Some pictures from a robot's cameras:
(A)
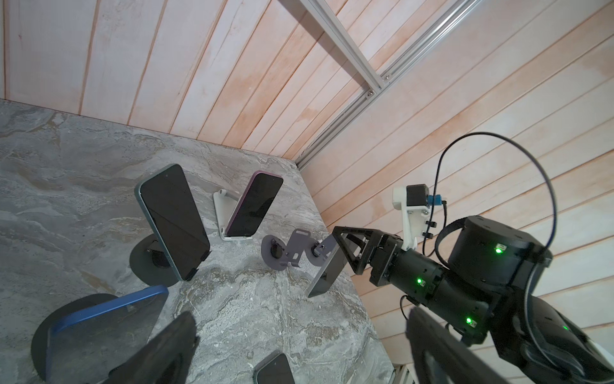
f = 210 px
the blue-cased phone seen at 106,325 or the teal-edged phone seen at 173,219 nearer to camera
The blue-cased phone.

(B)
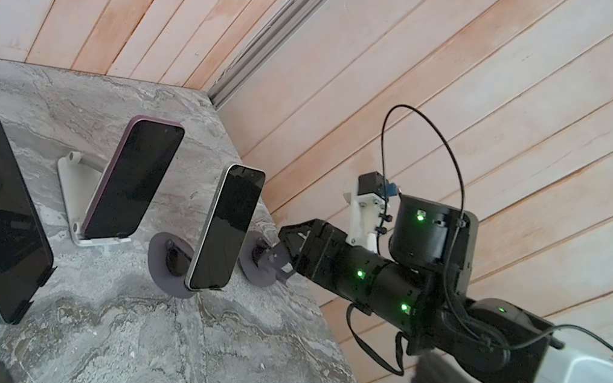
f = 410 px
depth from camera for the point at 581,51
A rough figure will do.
25 inches.

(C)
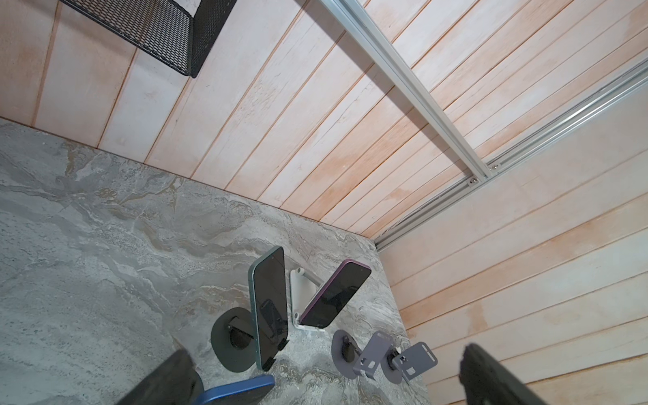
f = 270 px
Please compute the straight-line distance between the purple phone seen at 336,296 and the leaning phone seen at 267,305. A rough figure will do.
7 inches.

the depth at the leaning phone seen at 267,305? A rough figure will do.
14 inches.

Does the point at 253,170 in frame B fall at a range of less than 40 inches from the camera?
Yep.

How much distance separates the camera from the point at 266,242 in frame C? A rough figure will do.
22 inches.

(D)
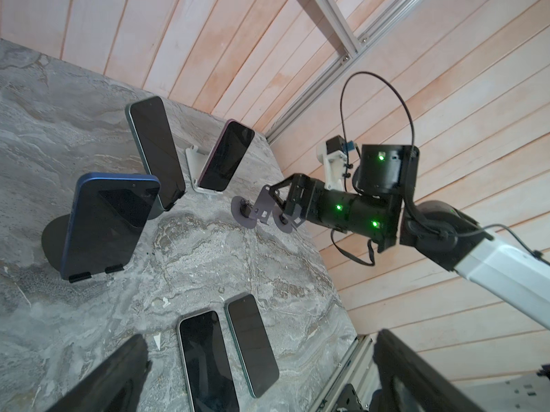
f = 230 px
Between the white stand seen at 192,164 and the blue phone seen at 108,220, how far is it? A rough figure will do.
12 inches.

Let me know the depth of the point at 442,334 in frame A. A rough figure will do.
3 inches.

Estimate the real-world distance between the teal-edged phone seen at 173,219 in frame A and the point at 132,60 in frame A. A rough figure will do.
11 inches.

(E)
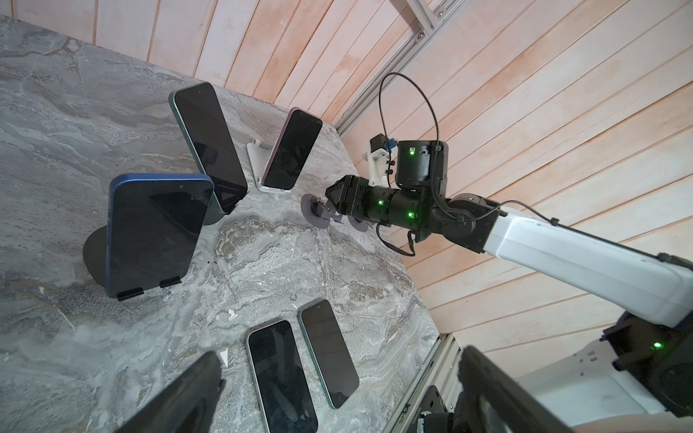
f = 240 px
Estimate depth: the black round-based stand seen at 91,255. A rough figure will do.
10 inches.

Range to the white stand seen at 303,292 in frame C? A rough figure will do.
21 inches.

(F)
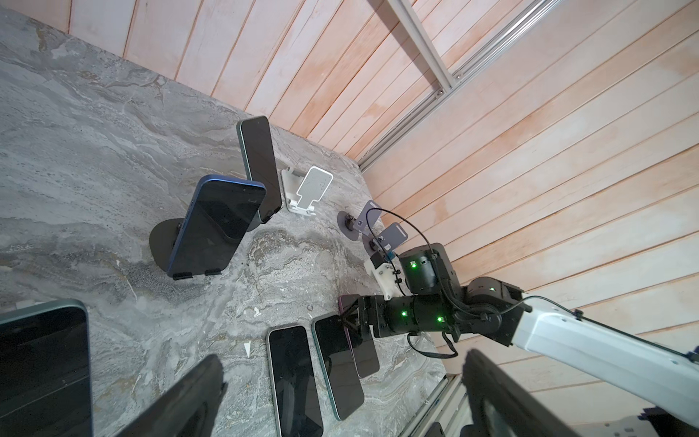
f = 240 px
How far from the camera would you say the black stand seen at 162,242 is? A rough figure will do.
13 inches.

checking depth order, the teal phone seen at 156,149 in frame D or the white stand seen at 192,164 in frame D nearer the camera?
The teal phone.

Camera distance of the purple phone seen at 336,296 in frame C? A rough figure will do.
19 inches.

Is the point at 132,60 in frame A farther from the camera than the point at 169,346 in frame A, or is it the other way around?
The point at 132,60 in frame A.

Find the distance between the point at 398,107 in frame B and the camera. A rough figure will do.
29 inches.

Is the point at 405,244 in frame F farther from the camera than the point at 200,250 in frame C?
Yep.

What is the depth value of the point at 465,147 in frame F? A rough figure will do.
30 inches.

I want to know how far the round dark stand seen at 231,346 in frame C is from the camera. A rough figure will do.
16 inches.

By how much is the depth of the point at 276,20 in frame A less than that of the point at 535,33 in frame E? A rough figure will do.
6 inches.

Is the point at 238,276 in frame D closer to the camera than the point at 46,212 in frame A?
Nope.

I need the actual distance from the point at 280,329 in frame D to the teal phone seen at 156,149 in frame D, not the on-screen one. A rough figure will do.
16 inches.

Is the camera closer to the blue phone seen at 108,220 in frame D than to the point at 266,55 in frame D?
Yep.

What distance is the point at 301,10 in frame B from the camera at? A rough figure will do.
29 inches.

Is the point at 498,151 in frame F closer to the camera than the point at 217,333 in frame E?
Nope.

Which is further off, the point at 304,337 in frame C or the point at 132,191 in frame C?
The point at 304,337 in frame C.

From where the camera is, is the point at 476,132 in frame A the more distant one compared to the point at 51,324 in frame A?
Yep.

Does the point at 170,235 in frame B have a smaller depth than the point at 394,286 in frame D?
Yep.

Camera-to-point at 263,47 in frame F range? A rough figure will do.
20 inches.

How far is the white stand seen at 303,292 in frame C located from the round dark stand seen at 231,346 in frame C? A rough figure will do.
7 inches.

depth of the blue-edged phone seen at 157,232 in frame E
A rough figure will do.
9 inches.

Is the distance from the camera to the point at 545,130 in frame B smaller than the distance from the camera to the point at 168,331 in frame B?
Nope.

